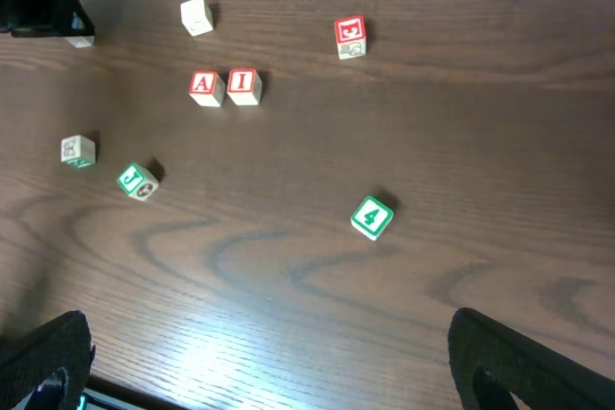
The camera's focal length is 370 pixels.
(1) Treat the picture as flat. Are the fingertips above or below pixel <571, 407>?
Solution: The fingertips appear above pixel <571, 407> in the picture.
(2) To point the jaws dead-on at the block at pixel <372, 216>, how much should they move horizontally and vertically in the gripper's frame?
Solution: In the gripper's own frame, pointing the fingers straight at the block at pixel <372, 216> calls for a shift of 10.0 cm right and 8.4 cm down.
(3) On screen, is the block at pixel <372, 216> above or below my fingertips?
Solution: The block at pixel <372, 216> appears above the fingertips in the photo.
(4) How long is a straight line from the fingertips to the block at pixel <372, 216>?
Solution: The block at pixel <372, 216> is located 27.2 cm from the end effector's fingertips.
